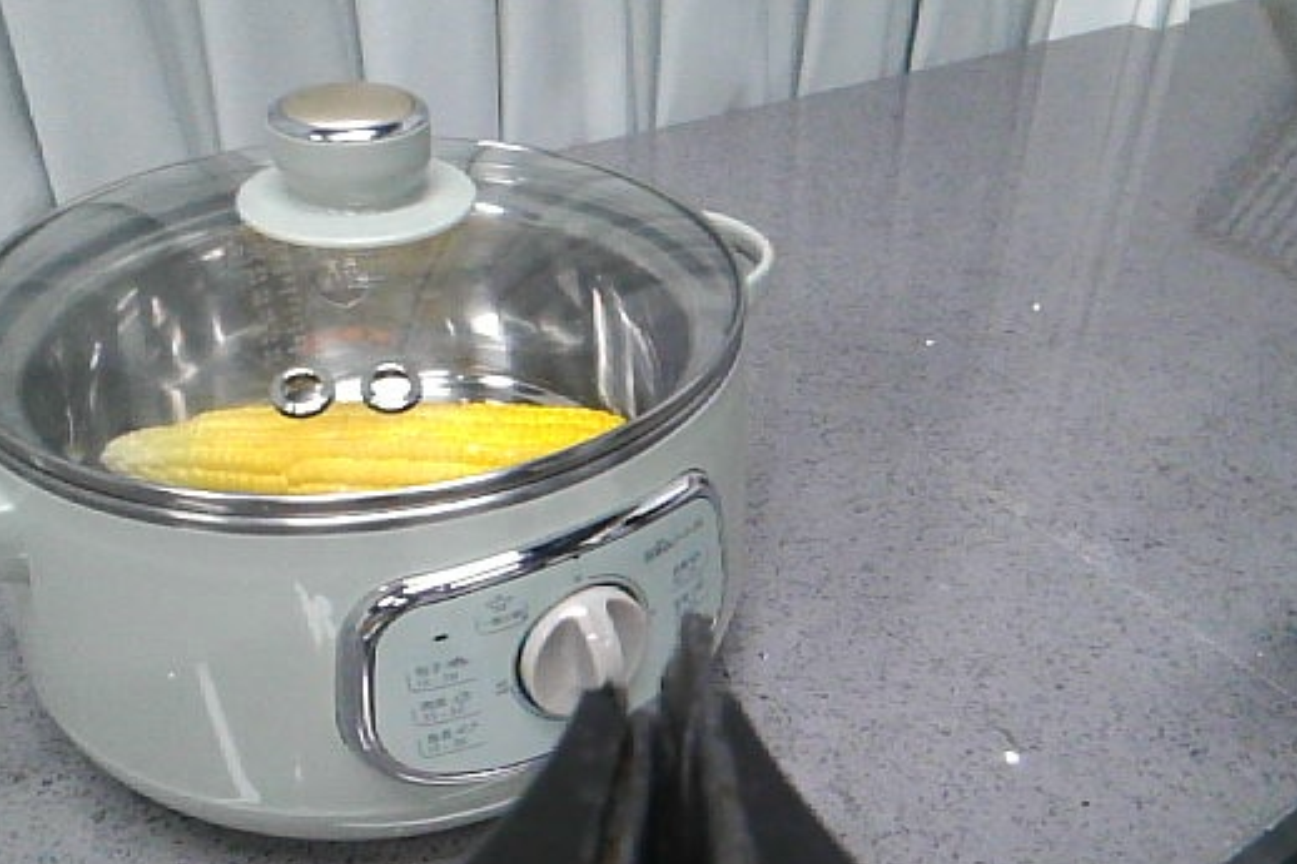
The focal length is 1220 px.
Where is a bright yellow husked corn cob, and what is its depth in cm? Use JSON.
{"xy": [236, 449], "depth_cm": 40.1}
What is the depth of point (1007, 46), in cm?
109.4
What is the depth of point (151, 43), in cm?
67.8
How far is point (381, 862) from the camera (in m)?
0.375
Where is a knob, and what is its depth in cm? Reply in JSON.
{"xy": [587, 642], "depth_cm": 32.5}
